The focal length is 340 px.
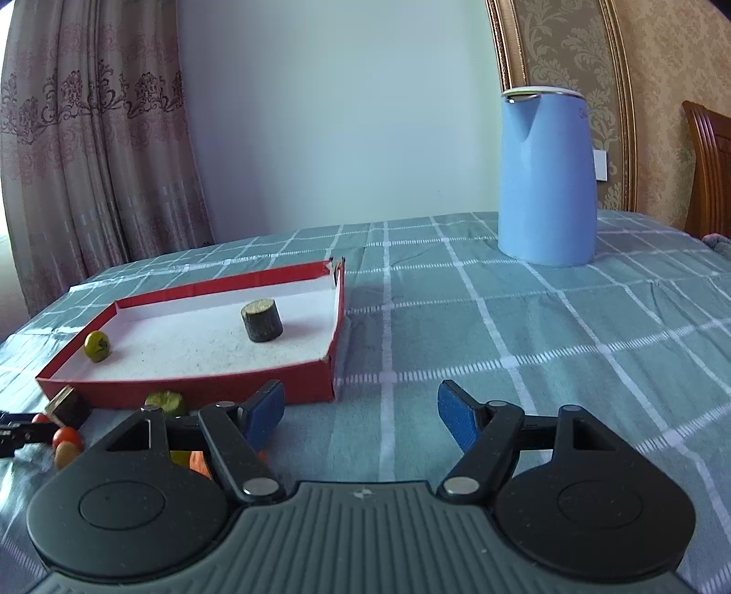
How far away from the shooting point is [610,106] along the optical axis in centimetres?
64.2

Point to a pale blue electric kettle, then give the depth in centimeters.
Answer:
(546, 178), 34.9 centimeters

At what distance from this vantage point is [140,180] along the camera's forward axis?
1.004m

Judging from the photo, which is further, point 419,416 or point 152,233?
point 152,233

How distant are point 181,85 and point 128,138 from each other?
412 millimetres

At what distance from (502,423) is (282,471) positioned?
0.140 metres

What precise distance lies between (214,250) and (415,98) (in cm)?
76.1

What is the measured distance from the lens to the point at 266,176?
3.948ft

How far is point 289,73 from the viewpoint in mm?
990

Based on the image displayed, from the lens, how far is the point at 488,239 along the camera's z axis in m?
0.501

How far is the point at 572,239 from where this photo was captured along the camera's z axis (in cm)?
36.4

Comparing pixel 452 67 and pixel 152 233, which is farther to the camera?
pixel 152 233

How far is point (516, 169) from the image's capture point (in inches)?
14.91

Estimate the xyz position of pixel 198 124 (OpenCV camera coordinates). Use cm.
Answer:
(-67.6, -75.3, 116.8)

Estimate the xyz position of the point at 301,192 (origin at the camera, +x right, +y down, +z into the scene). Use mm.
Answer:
(-216, -411, 1194)

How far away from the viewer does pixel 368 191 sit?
111.8 centimetres

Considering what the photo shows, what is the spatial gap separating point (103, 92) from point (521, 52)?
4.347ft

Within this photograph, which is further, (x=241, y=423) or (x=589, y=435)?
(x=241, y=423)
